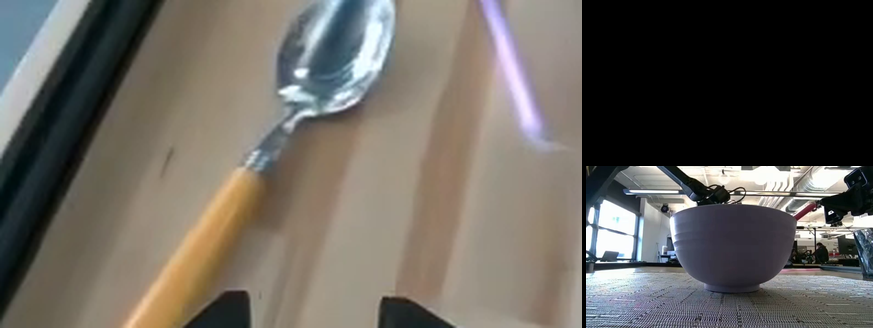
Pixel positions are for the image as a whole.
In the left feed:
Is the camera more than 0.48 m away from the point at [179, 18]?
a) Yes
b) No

b

